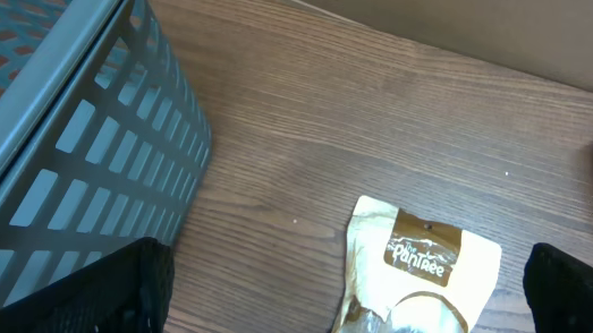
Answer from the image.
How much farther forward along the tool axis is the basket near (x=95, y=128) than the fingertips (centimeters)? Digits only.
9.7

How much farther forward along the tool axis is the brown snack bag near (x=423, y=265) than the fingertips (centimeters)? Digits only.
19.2

distance left right from fingers to the brown snack bag near (x=423, y=265) (centimeters)?
right by 7.6

Which way should the end effector shift to line up with the basket near (x=95, y=128), left or right?
left

